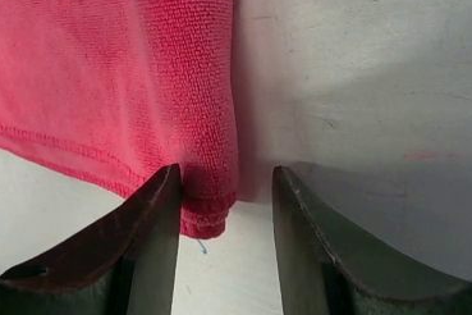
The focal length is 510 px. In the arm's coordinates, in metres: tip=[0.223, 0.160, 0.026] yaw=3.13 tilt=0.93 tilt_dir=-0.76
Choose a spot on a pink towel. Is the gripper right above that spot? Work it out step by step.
Pink towel: pixel (90, 72)
Going straight down, the gripper lands at: (264, 162)
Error right in the picture ≈ -0.082 m
Error up in the picture ≈ 0.019 m
Picture right, in the arm's axes = (cos(yaw), sin(yaw)) = (cos(3.13), sin(3.13)) = (-1.000, 0.012)
Picture up, in the arm's axes = (-sin(yaw), cos(yaw)) = (-0.012, -1.000)
Move = error right · picture right + error up · picture up = -0.082 · (-1.000, 0.012) + 0.019 · (-0.012, -1.000) = (0.082, -0.020) m
Goal = tip + move = (0.223, 0.160) + (0.082, -0.020) = (0.305, 0.140) m
Length of the move = √(0.082² + (-0.020)²) = 0.084 m
Lined up (within 0.02 m)? 0.084 ≥ 0.02, so no
